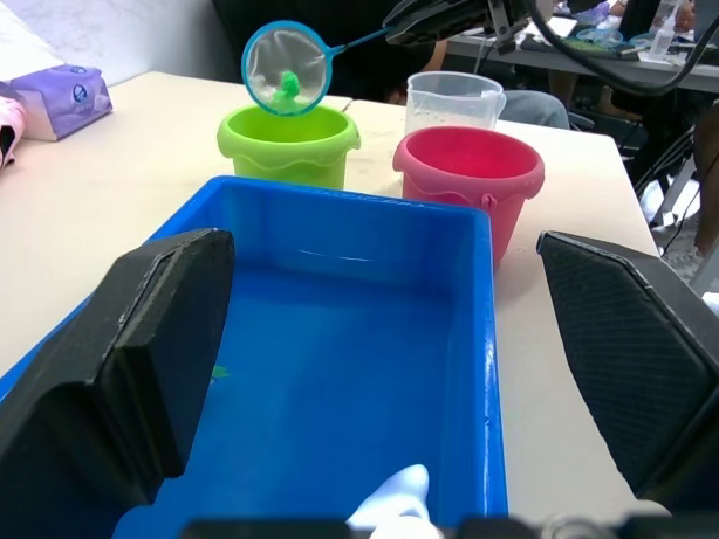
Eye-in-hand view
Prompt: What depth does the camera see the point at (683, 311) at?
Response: 6.2 cm

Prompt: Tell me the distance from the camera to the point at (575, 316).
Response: 8.5 cm

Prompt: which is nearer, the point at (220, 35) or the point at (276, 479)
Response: the point at (276, 479)

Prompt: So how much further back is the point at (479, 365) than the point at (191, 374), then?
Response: 11.6 cm

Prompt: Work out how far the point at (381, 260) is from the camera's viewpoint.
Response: 31.7 cm

